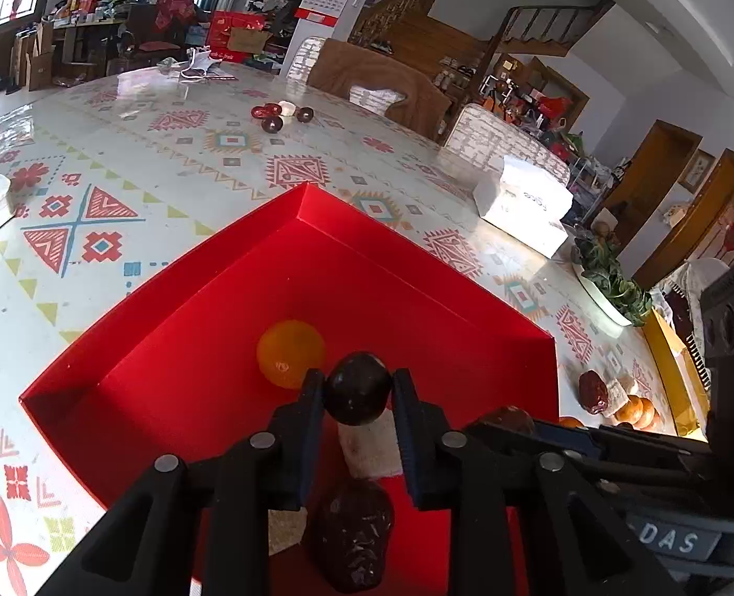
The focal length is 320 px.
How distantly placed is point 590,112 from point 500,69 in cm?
245.9

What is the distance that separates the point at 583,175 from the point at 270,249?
4.23m

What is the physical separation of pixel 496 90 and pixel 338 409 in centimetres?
290.5

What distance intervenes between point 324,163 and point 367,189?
0.208 feet

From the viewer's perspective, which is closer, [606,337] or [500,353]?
[500,353]

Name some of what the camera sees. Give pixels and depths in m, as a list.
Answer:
- plant dish (610,287): 0.423 m
- red tray (161,276): 0.130 m
- wrinkled dark date (355,538): 0.095 m
- beige cube (371,447): 0.126 m
- dark round fruit (358,386): 0.109 m

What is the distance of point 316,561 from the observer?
93 millimetres

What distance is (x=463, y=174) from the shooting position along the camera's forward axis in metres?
0.56

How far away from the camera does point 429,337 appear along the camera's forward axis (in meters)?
0.22

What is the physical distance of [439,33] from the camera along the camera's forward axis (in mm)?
3061

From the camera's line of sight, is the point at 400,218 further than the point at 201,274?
Yes

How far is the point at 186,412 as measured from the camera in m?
0.12

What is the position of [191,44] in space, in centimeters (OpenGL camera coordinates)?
(-178.2, 260.6, -215.7)

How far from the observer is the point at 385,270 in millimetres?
249

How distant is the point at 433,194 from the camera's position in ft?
1.36

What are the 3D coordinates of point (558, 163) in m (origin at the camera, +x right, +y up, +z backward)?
(0.596, 0.415, -0.809)

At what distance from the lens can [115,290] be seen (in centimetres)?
14.7

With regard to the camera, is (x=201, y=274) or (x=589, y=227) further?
(x=589, y=227)
